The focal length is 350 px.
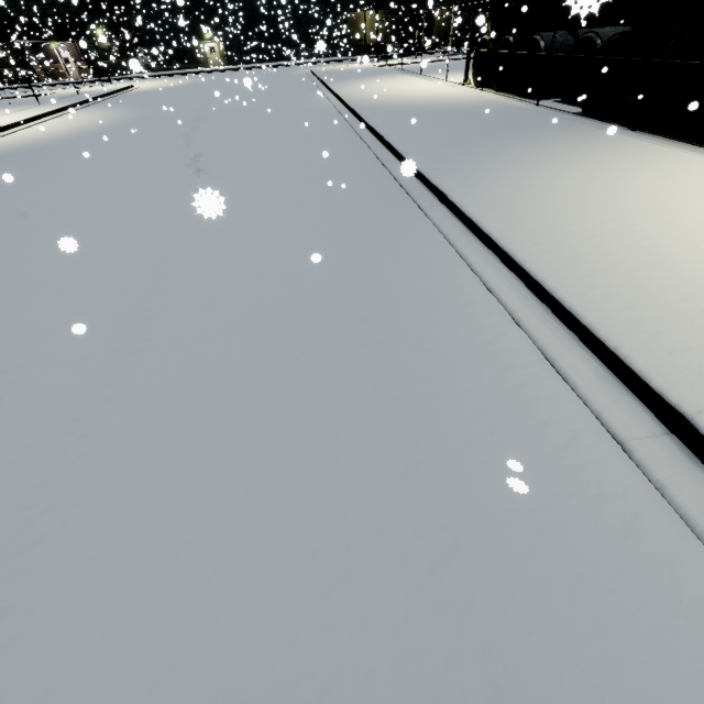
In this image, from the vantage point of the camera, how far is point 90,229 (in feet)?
21.9

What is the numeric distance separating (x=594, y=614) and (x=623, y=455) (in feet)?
3.86

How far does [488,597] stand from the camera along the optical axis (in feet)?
6.67

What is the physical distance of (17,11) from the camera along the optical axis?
128ft

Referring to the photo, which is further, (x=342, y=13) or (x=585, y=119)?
(x=342, y=13)

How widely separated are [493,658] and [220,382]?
291cm

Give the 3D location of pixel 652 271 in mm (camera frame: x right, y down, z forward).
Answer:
(3402, -914, 3980)

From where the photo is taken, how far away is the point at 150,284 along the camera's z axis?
4.97m

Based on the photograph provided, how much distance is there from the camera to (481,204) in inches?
227

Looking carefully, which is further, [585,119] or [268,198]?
[585,119]

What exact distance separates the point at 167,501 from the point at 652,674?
300 cm

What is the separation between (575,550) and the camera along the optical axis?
7.17 ft

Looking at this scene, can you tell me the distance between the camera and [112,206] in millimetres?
7605

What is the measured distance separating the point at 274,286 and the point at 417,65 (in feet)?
114

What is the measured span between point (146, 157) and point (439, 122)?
9059 millimetres

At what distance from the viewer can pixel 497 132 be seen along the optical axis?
9.45 meters

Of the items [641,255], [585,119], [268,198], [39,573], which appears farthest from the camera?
[585,119]

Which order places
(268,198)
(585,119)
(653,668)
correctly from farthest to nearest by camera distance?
(585,119) > (268,198) > (653,668)

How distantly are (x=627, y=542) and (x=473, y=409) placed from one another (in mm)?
1275

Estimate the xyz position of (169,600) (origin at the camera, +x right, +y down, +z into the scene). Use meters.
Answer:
(-1.09, 1.48, 2.10)

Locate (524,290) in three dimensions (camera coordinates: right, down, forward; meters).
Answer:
(2.03, -0.72, 4.16)

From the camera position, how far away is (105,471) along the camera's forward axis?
110 inches

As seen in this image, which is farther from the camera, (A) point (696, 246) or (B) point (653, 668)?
(A) point (696, 246)
